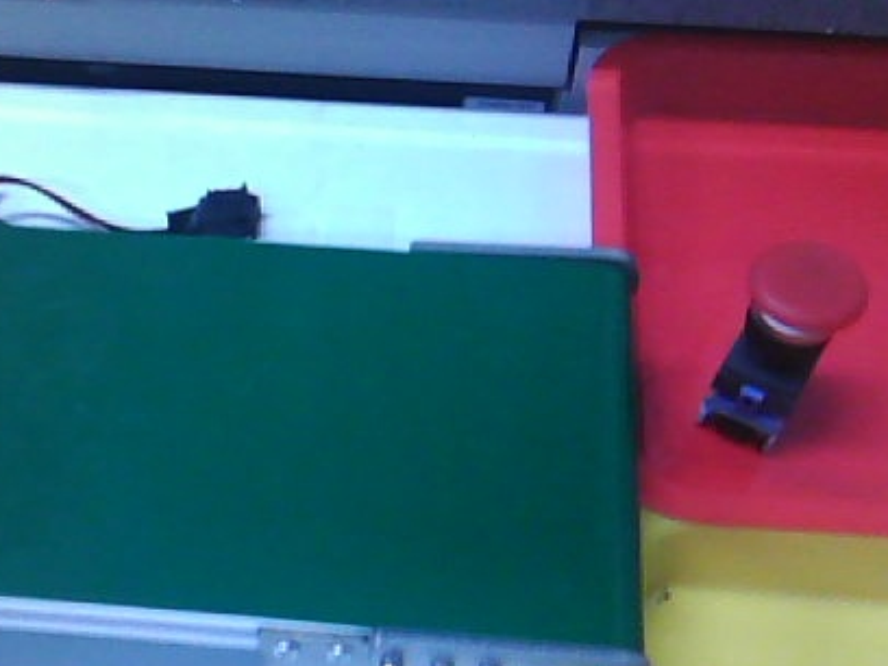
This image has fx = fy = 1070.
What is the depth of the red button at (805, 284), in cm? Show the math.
True size ~ 3.7 cm
Endpoints: (755, 259), (860, 312)
Apparent size = sqrt((860 - 755)**2 + (312 - 259)**2) = 118 px
Depth = focal length * true size / apparent size = 1070 * 3.7 / 118 = 33.6 cm
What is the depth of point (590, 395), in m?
0.345
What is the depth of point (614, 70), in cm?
48.5
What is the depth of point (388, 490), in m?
0.330
